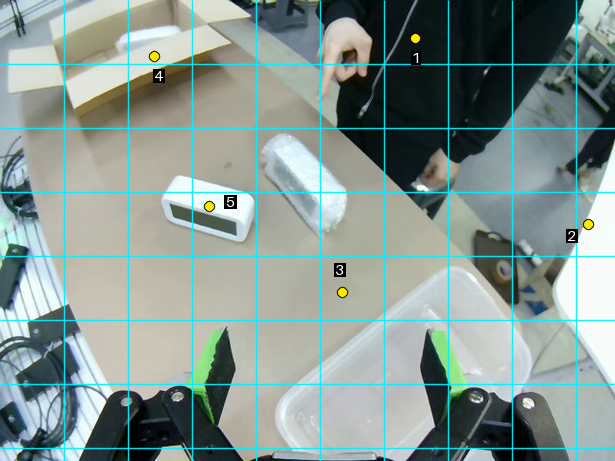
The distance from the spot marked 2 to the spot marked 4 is 112.7 cm.
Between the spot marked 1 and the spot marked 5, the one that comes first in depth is the spot marked 5.
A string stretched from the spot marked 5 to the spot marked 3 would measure 23.7 cm.
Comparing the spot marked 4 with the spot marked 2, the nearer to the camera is the spot marked 4.
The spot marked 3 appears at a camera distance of 53.1 cm.
